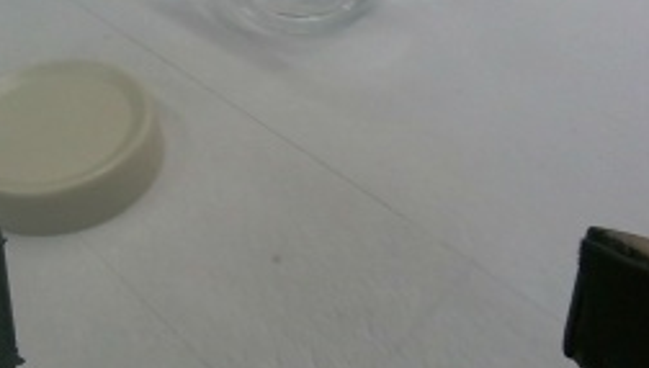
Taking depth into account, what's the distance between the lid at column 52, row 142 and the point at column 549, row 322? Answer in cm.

18.9cm.

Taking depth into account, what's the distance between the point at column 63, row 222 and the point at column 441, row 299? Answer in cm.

13.9cm.

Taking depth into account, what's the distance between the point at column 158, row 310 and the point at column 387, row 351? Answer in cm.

7.7cm.

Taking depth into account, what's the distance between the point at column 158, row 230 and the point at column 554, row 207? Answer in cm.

15.3cm.

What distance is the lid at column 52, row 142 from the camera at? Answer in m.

0.204m.

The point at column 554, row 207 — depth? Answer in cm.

23.1cm.

